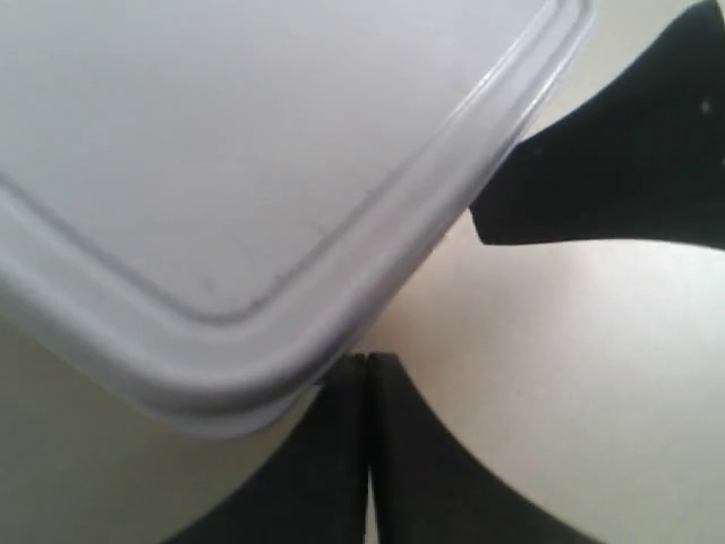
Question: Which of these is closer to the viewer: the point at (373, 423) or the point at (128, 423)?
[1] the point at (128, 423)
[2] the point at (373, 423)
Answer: [2] the point at (373, 423)

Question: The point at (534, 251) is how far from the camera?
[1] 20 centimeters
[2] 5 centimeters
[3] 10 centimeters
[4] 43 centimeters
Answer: [1] 20 centimeters

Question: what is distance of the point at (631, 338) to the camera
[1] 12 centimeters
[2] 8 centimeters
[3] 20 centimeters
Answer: [3] 20 centimeters

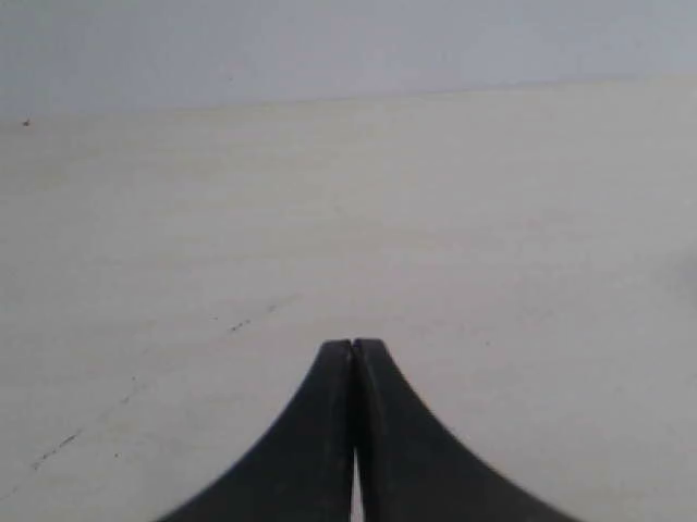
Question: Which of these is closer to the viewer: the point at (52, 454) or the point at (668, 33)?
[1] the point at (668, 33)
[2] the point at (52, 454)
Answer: [2] the point at (52, 454)

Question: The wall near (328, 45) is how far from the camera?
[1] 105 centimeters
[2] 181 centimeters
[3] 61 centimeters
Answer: [3] 61 centimeters

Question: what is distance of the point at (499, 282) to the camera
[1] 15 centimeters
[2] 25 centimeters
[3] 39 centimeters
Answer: [3] 39 centimeters

